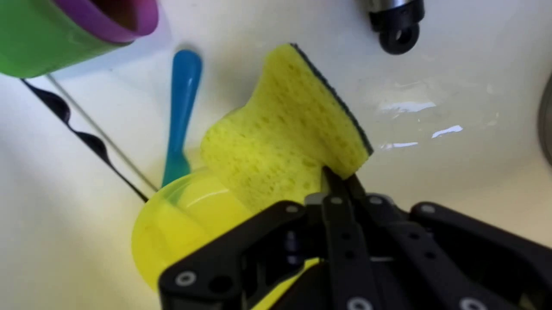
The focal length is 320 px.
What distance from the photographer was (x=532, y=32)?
238mm

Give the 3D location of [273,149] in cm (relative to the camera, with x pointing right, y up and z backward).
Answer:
(-0.2, 0.4, -17.2)

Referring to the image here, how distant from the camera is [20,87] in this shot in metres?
0.25

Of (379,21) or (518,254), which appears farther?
(379,21)

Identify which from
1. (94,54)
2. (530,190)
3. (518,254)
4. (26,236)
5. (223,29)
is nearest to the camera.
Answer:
(518,254)

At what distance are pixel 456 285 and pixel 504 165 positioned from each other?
27.7 centimetres

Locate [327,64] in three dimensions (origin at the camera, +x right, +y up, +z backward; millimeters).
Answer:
(40, 73, -251)

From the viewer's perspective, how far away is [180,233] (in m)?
0.31

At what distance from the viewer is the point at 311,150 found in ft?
0.54

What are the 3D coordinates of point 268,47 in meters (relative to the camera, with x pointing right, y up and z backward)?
(-0.007, 0.085, -0.245)

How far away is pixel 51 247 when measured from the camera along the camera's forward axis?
0.28 metres

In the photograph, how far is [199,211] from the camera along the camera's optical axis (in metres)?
0.30

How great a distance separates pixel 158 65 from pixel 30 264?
19.9cm

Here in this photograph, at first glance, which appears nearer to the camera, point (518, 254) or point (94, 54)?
point (518, 254)

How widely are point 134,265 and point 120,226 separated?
0.166 feet

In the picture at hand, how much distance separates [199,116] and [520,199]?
0.32 metres

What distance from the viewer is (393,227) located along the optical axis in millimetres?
102

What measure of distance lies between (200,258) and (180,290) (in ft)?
0.04

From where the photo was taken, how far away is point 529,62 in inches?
9.80

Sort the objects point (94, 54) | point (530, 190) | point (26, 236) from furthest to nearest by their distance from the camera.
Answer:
point (530, 190) > point (26, 236) > point (94, 54)

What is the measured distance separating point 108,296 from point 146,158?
159 mm

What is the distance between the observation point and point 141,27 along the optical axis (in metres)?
0.21

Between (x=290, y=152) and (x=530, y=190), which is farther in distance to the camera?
(x=530, y=190)
